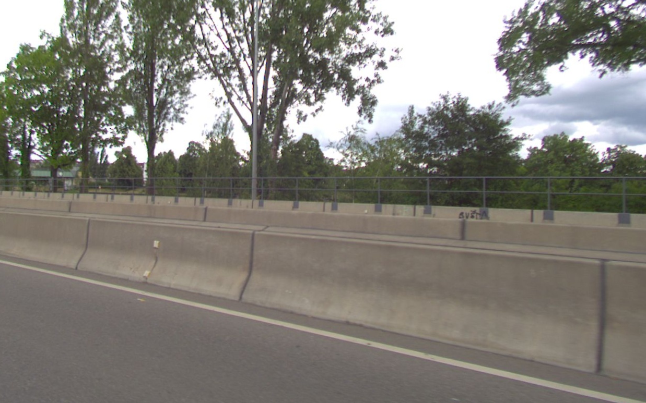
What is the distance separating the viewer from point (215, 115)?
3507cm

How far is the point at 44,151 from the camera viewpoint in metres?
37.4

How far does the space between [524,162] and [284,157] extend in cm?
1312

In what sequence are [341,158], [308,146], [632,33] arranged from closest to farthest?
[632,33] < [341,158] < [308,146]

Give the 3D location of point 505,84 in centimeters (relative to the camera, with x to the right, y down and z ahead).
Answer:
(671, -427, 2035)

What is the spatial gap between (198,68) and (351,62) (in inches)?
365

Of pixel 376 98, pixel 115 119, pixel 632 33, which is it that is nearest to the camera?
pixel 632 33

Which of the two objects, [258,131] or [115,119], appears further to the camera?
[115,119]

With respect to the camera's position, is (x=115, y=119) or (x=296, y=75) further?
(x=115, y=119)

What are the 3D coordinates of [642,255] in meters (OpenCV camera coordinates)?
(2.38, 0.38, 4.37)

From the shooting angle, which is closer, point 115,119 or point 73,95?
point 73,95

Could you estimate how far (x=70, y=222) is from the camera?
826cm

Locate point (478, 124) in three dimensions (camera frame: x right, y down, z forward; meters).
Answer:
(7.23, -3.56, 25.72)

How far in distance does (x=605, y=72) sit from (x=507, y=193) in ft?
24.3

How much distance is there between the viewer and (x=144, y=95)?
3019 centimetres

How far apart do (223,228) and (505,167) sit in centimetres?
2103

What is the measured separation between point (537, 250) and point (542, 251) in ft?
0.12

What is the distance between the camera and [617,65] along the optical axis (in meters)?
20.8

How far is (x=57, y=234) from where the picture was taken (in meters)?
8.44

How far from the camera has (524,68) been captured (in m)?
19.5

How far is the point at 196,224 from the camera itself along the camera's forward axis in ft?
21.9

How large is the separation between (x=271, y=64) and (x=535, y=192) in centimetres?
1342

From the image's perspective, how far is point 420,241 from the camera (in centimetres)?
530
